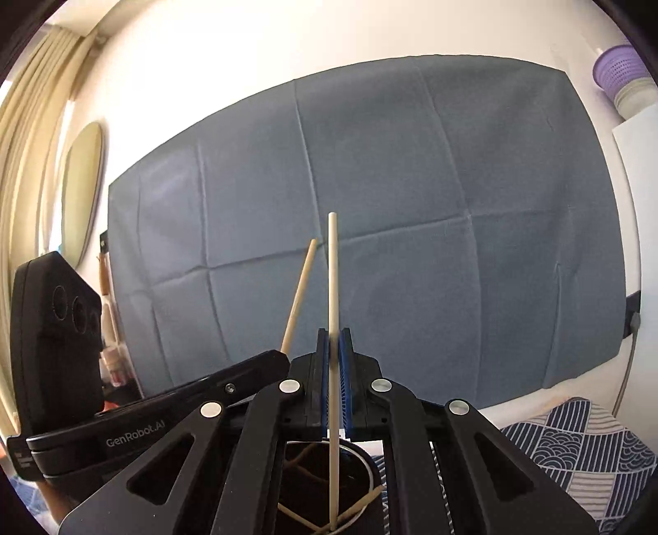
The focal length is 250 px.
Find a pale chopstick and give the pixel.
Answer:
(332, 296)

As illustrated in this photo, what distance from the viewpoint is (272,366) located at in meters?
0.131

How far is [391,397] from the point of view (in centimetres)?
7.4

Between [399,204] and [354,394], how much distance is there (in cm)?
29.5

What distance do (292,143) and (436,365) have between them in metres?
0.397

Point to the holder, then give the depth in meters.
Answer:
[312,482], 0.151 meters

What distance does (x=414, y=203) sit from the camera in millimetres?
321

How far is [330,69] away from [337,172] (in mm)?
204

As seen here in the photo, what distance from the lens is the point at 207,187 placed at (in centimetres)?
39.3

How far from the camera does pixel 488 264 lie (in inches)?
11.84

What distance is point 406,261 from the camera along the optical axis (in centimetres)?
32.8

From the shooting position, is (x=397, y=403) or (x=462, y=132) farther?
(x=462, y=132)

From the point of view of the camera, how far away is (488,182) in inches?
11.52

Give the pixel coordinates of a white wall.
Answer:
(287, 45)

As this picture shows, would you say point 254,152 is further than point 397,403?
Yes

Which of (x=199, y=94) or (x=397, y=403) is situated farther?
(x=199, y=94)

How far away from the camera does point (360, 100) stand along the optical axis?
32.3 centimetres

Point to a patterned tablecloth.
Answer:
(576, 445)

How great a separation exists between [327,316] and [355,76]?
388 mm

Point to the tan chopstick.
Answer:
(300, 296)

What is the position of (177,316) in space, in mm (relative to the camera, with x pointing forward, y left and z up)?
(426, 293, -83)

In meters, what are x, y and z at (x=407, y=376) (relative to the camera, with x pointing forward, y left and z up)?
(0.339, -0.116, -0.151)
